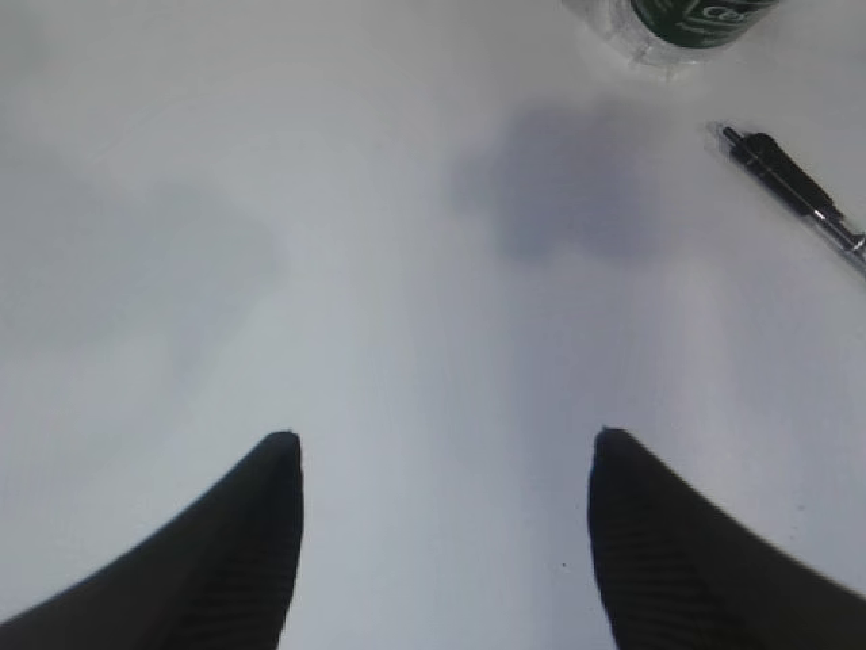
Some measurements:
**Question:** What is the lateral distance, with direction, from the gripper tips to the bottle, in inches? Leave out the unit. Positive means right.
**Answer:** 3.6

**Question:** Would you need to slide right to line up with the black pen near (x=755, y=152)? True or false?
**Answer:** true

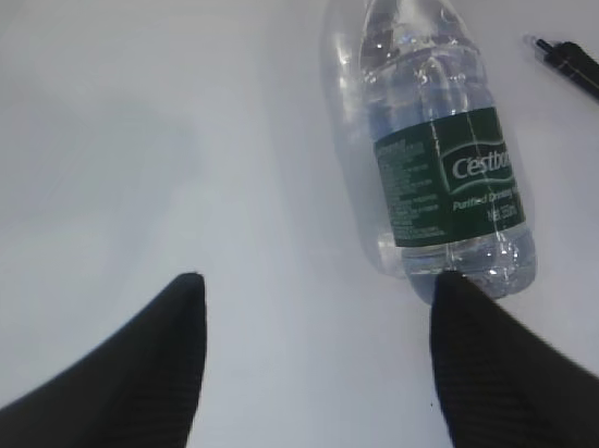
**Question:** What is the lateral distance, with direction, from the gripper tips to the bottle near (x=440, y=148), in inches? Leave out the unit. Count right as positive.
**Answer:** 2.1

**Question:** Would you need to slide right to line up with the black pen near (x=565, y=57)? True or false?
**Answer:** true

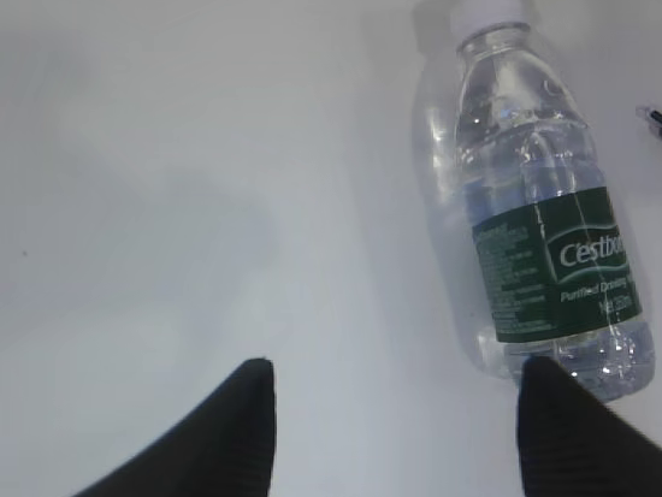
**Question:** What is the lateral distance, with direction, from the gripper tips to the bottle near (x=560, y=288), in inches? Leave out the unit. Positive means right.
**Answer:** 2.6

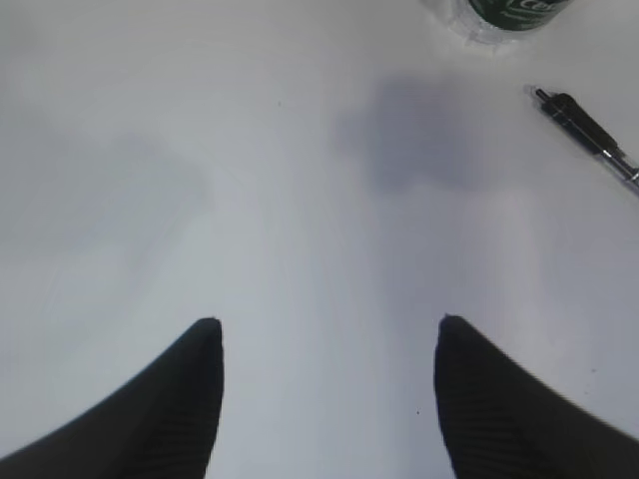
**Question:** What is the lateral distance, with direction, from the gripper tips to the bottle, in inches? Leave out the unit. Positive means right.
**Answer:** 3.6

